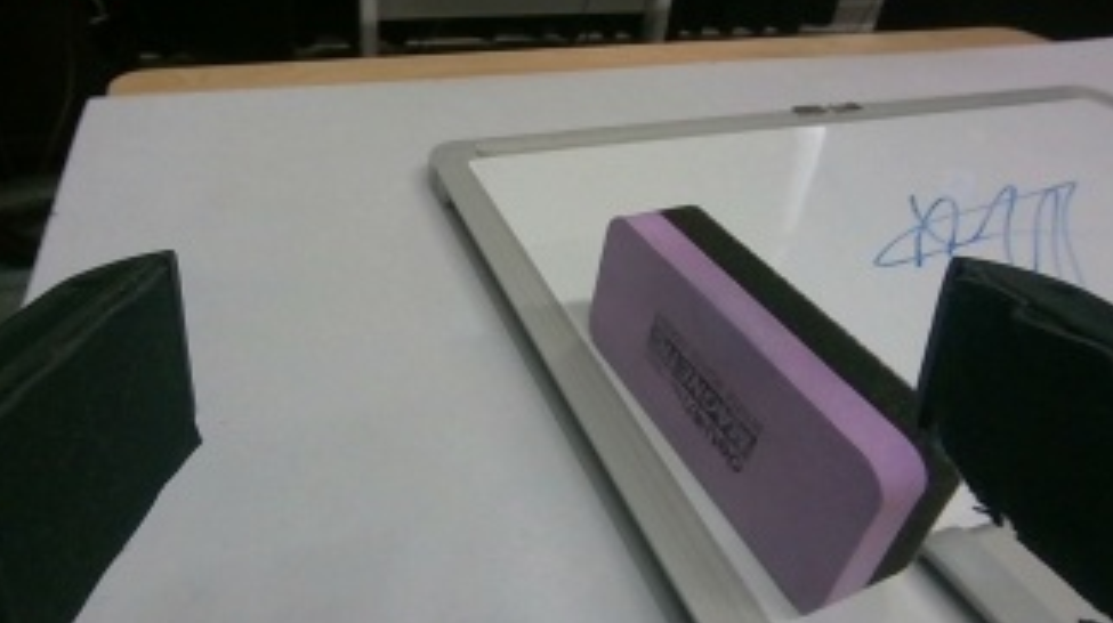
Hey, which is nearer the camera, the grey-framed whiteboard or the purple rectangular magnetic whiteboard eraser? Answer in JSON. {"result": "purple rectangular magnetic whiteboard eraser"}
The purple rectangular magnetic whiteboard eraser at (782, 412) to the grey-framed whiteboard at (1046, 179), how far in inches? Answer in JSON. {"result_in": 12.1}
Along whichever side is longest, how long is the purple rectangular magnetic whiteboard eraser in inches? Answer in JSON. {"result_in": 4.4}
